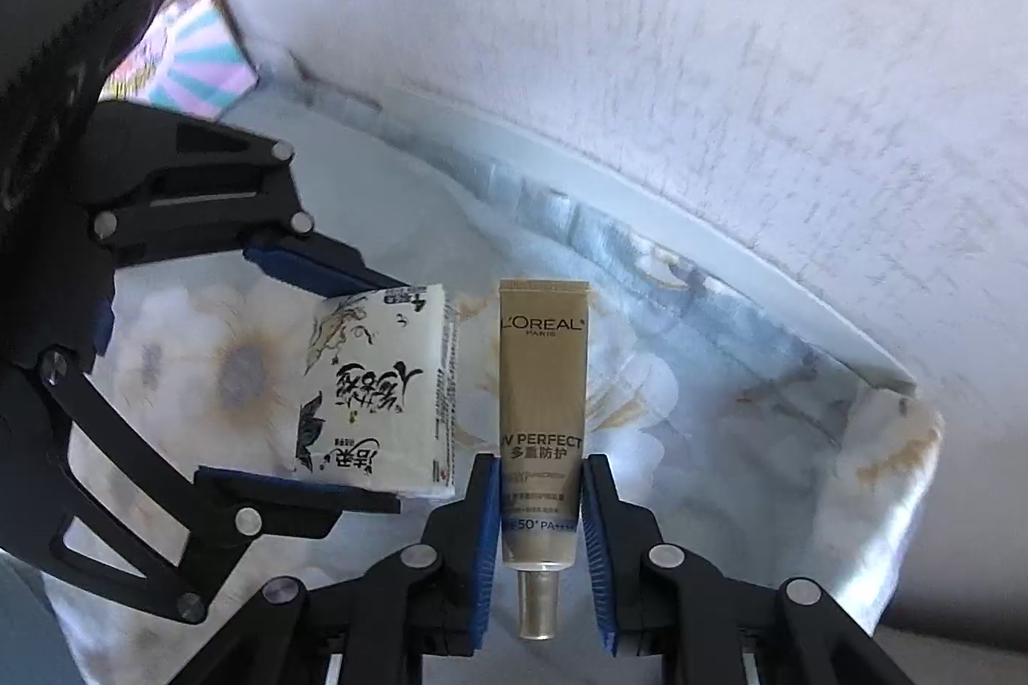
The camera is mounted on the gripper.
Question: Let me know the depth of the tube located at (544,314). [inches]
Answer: about 4.5 inches

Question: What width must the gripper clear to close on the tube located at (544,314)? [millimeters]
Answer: about 20 millimeters

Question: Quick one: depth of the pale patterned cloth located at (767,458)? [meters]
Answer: about 0.161 meters

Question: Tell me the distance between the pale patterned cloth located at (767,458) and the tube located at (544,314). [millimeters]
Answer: about 113 millimeters

